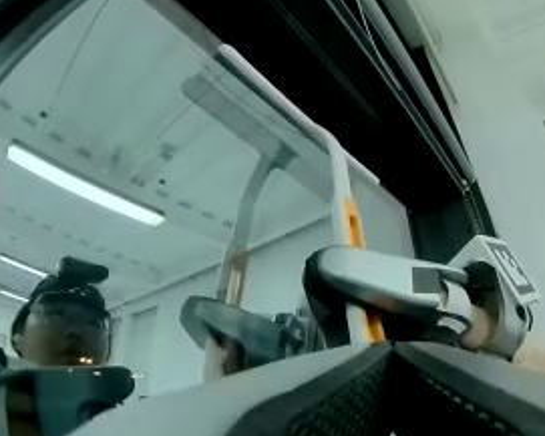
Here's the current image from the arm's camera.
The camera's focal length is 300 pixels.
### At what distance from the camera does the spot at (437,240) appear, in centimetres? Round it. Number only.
64

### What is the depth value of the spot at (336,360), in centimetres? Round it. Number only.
9

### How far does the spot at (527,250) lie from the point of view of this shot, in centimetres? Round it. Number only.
50

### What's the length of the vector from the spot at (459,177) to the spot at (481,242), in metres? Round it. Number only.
0.52

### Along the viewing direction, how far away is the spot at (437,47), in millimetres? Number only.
958

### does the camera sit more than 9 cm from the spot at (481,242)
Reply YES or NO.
YES

